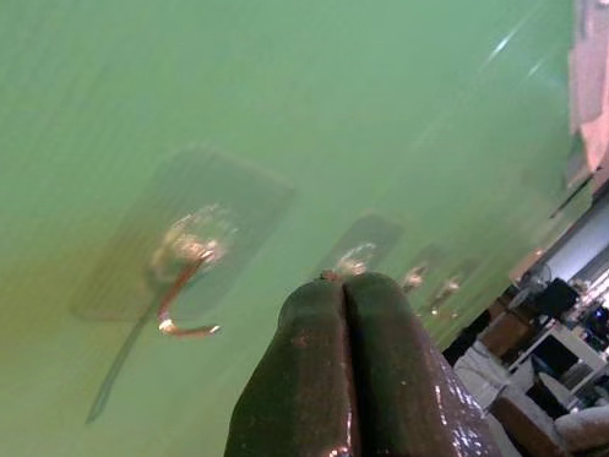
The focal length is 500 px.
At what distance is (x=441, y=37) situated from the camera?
0.140 meters

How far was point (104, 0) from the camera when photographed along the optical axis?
0.071m

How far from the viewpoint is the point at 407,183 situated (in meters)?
0.192

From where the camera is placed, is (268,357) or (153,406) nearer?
(268,357)

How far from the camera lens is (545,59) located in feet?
0.652

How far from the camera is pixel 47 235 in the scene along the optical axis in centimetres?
9.4

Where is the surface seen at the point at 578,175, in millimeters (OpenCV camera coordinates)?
(224, -43, 411)

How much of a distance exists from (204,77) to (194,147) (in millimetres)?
16

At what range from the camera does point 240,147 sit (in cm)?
11.6

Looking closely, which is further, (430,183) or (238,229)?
(430,183)

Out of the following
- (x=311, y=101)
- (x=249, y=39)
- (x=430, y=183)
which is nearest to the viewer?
(x=249, y=39)

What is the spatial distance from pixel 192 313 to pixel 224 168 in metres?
0.054

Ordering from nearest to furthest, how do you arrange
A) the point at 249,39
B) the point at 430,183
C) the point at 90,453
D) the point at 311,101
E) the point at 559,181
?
1. the point at 249,39
2. the point at 311,101
3. the point at 90,453
4. the point at 430,183
5. the point at 559,181

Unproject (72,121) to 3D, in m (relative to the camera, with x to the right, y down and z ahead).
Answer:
(-0.037, -0.017, 0.080)

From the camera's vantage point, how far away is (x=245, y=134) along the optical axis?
11.4 cm

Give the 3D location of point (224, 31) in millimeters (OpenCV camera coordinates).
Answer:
(-15, -36, 92)

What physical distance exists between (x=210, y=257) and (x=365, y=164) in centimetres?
5.8

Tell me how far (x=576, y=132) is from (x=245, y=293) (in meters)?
0.251

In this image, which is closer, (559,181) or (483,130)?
(483,130)

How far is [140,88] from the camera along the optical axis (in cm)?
8.6

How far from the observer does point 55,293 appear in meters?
0.107

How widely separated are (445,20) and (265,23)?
0.061 m

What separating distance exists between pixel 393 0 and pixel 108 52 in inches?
2.75
